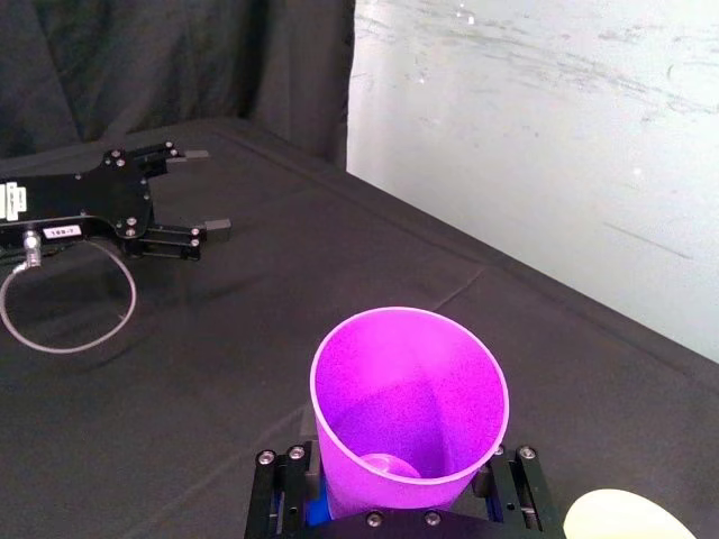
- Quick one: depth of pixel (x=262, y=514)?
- 134 millimetres
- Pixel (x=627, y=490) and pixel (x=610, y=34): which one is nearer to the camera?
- pixel (x=627, y=490)
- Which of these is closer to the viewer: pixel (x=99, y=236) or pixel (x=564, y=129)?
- pixel (x=99, y=236)
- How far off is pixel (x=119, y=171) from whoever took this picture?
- 330 millimetres
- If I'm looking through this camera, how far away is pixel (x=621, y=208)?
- 645 millimetres
